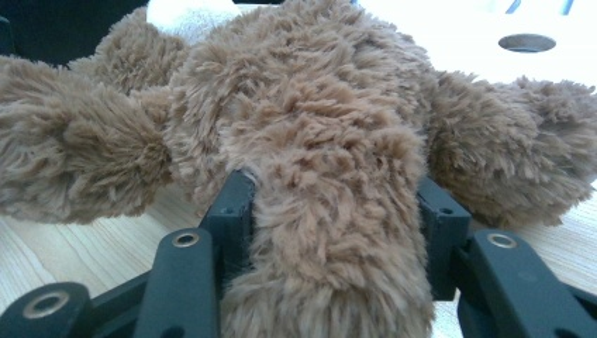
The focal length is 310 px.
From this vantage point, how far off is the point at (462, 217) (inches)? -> 2.9 inches.
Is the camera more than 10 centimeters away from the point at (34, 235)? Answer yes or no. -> Yes.
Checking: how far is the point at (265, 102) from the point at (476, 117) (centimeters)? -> 10.7 centimeters.
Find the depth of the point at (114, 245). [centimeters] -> 20.3 centimeters.
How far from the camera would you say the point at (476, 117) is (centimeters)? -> 14.2 centimeters.
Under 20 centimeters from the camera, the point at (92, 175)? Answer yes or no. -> Yes.
